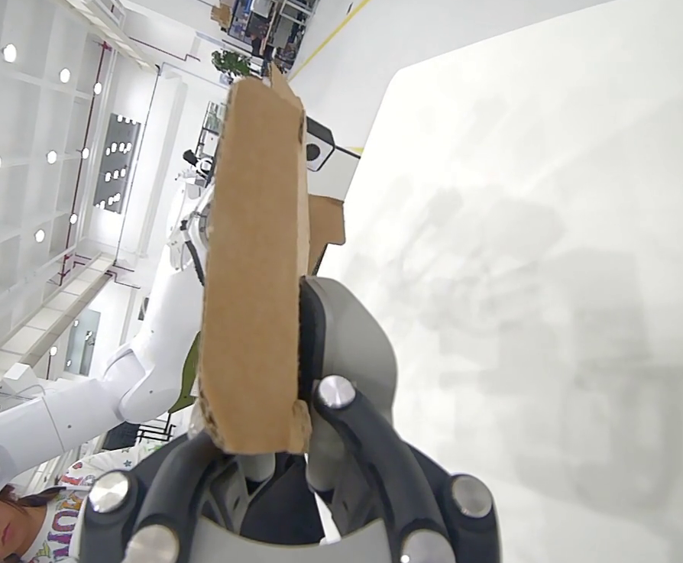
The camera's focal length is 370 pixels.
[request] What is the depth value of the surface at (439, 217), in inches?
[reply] Depth: 16.1 in.
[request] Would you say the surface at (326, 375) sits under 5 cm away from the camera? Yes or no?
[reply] no
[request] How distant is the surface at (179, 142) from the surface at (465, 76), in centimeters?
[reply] I get 688.7 cm.
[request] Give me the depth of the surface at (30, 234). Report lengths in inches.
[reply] 215.5 in from the camera.
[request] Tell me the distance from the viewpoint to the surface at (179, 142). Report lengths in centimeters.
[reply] It's about 620.6 cm away.
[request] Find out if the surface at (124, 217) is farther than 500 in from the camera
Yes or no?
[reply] no
